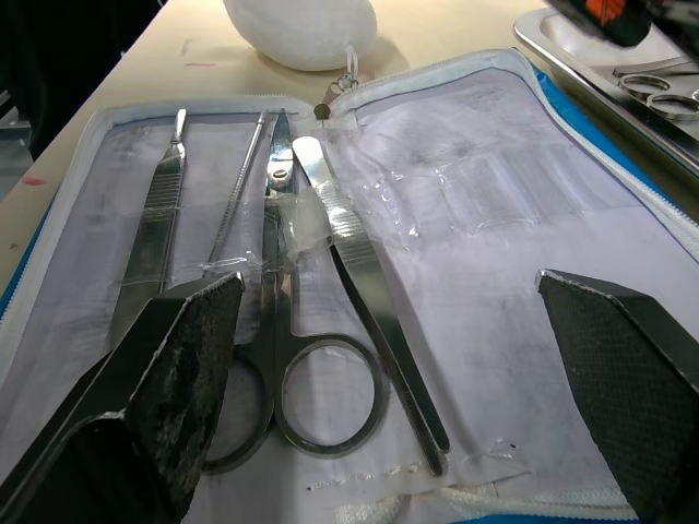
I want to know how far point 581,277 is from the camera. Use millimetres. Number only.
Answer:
90
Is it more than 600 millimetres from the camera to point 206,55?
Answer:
no
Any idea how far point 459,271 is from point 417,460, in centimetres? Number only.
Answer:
4.6
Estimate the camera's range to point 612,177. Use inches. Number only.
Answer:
5.0
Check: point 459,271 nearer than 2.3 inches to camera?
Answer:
no
